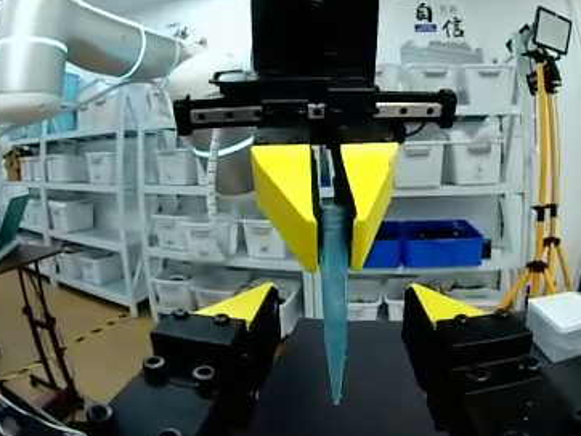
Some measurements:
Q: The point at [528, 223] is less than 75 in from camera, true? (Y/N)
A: Y
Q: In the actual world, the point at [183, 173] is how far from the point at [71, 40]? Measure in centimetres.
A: 178.6 cm
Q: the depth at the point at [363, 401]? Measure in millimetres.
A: 401 mm
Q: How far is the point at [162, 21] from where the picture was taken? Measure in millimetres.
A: 2547 mm
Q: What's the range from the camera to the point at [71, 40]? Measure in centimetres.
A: 33.9 cm
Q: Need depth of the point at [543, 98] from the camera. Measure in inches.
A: 48.6 in
